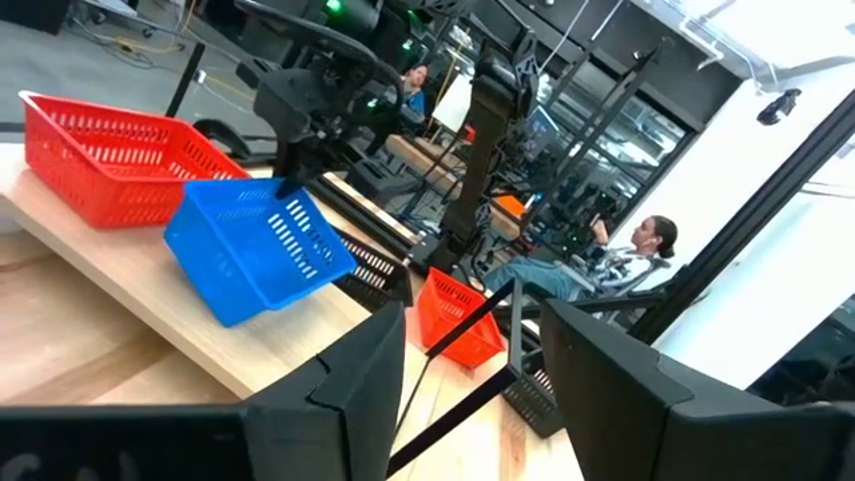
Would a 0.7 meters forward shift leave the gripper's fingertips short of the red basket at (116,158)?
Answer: no
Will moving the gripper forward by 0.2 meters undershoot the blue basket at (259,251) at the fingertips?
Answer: yes
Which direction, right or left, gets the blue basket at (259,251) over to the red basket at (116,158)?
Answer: left
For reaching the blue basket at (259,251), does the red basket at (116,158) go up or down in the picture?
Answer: down
